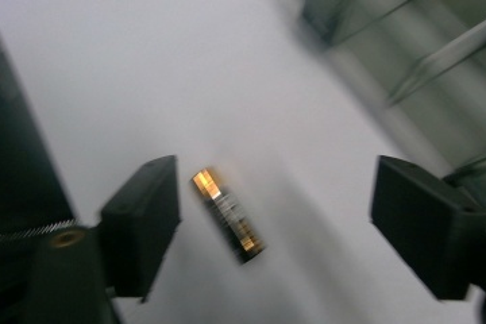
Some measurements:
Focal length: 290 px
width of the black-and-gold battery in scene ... 14 millimeters
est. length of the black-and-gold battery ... 50 millimeters
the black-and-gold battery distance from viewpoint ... 151 millimeters
